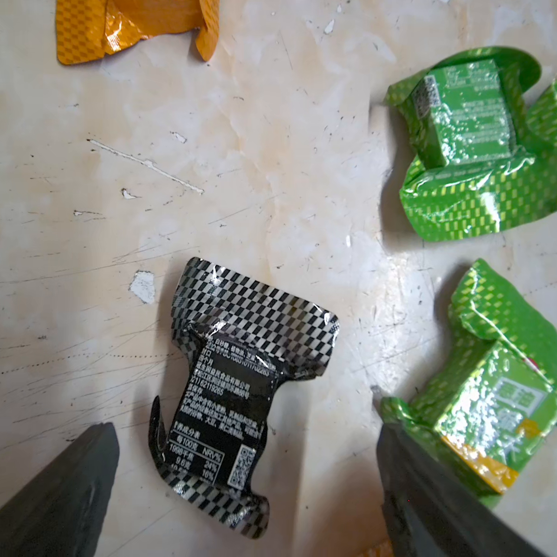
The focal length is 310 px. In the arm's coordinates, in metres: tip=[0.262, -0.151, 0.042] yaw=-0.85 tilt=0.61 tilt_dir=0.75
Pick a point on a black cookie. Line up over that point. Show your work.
Black cookie: pixel (224, 399)
Going straight down, the gripper lands at: (241, 422)
Offset right in the picture ~ -0.005 m
Offset up in the picture ~ 0.007 m
Picture right, in the arm's axes = (cos(yaw), sin(yaw)) = (cos(-0.85), sin(-0.85)) = (0.660, -0.751)
Picture up, in the arm's axes = (-sin(yaw), cos(yaw)) = (0.751, 0.660)
Move = offset right * picture right + offset up * picture up = -0.005 * (0.660, -0.751) + 0.007 * (0.751, 0.660) = (0.002, 0.008) m
New position = tip + move = (0.262, -0.151) + (0.002, 0.008) = (0.264, -0.143) m
Distance to move = sqrt(0.002**2 + 0.008**2) = 0.008 m
Lined up to begin with (within 0.02 m)? 0.008 < 0.02, so yes
